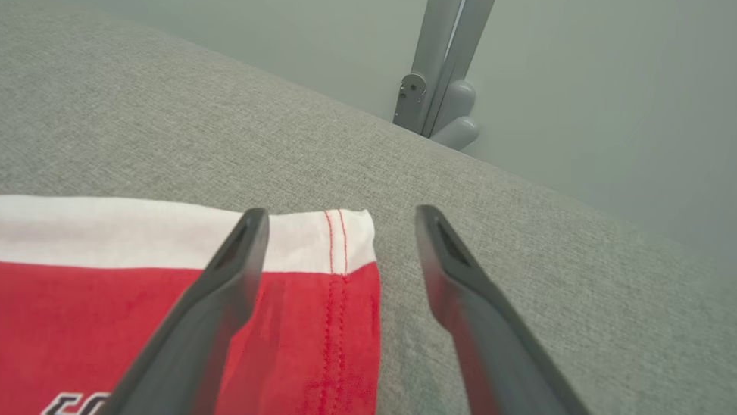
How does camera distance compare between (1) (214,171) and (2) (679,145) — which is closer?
(1) (214,171)

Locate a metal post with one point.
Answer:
[450,69]

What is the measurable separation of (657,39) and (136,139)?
1.458 ft

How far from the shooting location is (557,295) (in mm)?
192

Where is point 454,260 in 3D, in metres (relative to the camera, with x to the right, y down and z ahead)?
(0.020, 0.012, 0.090)

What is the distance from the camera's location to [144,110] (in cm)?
22.0

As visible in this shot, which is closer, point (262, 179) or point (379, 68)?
point (262, 179)

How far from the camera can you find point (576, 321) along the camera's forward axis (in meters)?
0.185

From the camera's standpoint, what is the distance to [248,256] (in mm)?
86

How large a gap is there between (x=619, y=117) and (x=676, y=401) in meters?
0.343

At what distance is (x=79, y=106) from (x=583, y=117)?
479mm

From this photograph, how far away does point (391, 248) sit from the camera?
0.187 metres

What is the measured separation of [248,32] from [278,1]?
0.086m

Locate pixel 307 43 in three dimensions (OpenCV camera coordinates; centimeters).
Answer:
(-8.7, -23.7, 52.2)

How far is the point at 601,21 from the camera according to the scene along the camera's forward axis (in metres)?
0.361

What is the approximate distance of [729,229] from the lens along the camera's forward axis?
472mm

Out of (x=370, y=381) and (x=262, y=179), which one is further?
(x=262, y=179)

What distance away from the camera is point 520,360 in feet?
0.224
